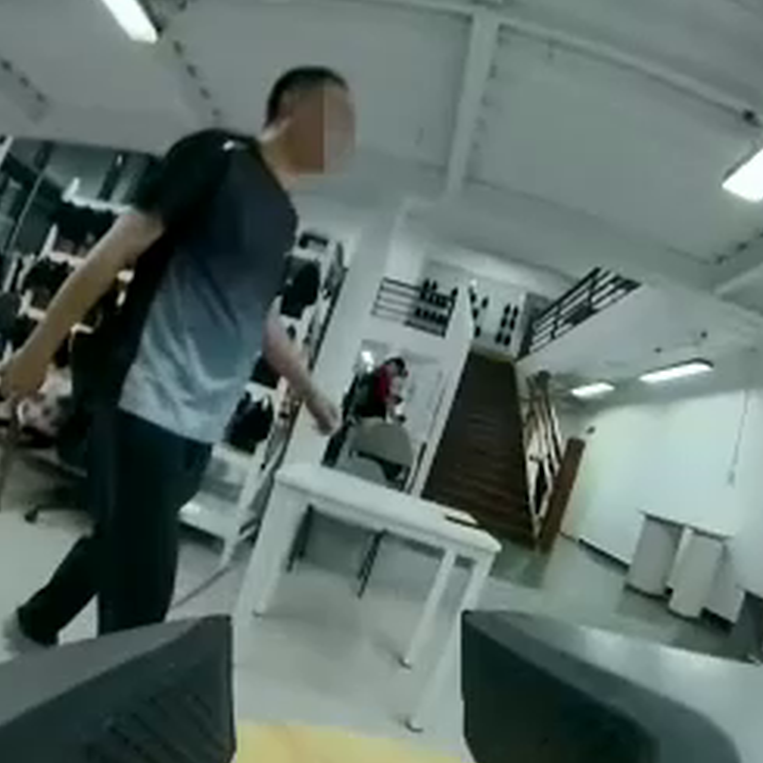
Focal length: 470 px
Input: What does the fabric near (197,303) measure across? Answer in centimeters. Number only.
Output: 27
